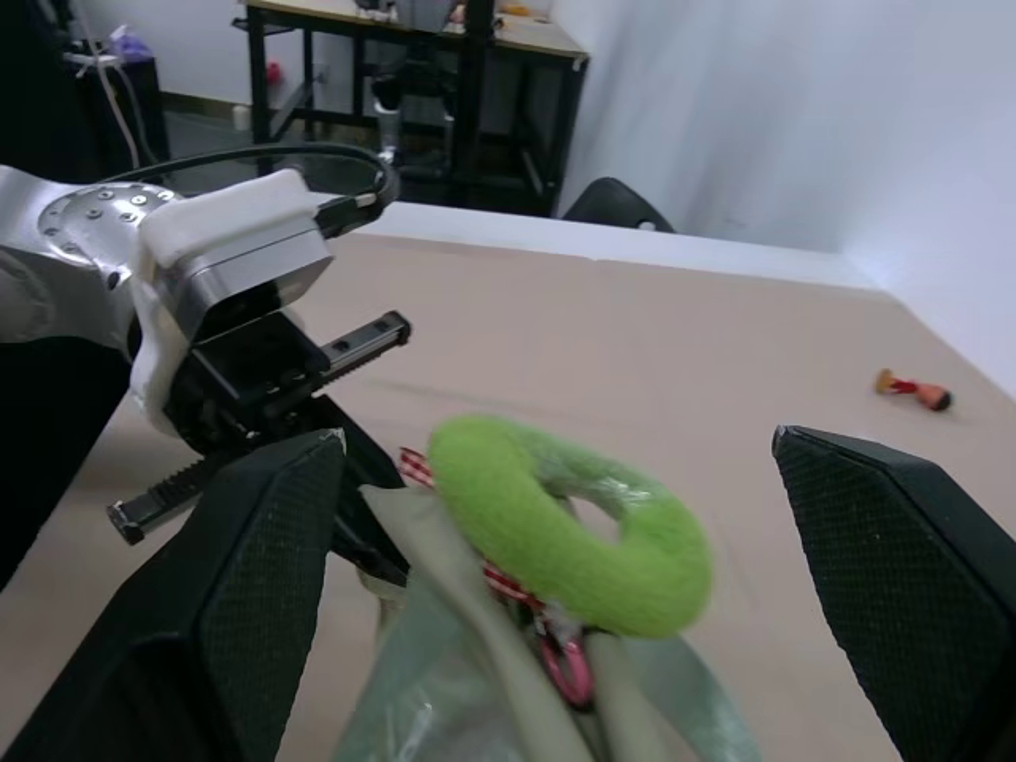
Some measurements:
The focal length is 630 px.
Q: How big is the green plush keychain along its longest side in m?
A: Approx. 0.075 meters.
